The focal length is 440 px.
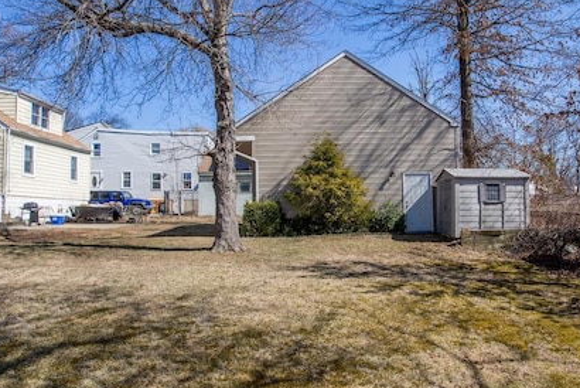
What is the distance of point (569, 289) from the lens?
6318 mm

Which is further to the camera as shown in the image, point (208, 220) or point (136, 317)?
point (208, 220)

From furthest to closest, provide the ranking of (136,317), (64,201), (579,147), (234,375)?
(64,201), (579,147), (136,317), (234,375)

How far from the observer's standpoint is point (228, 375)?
3563 mm

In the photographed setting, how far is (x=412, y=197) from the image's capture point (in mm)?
15043

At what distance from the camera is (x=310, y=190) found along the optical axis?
1423cm

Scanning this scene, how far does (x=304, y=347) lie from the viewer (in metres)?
4.11

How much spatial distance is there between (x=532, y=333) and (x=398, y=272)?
347 cm

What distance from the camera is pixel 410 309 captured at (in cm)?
532

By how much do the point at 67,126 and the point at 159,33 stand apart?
3762cm

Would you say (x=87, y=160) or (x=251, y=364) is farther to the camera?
(x=87, y=160)

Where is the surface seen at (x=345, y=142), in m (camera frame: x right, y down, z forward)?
(2.05, -1.84, 15.71)

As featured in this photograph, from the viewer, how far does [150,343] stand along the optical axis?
169 inches

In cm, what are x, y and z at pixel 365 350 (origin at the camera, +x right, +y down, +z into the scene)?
(70, 143, 399)

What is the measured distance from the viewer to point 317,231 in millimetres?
14869

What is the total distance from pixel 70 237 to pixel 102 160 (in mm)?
20291

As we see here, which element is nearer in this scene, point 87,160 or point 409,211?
point 409,211

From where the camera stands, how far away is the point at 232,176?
10.4 m

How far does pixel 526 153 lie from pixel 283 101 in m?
9.88

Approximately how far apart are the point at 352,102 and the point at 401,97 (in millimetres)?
1752

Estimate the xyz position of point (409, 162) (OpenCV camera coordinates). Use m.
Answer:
(4.27, -1.13, 15.31)

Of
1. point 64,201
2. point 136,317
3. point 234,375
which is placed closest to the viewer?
point 234,375

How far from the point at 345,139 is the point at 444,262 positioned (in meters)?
7.70
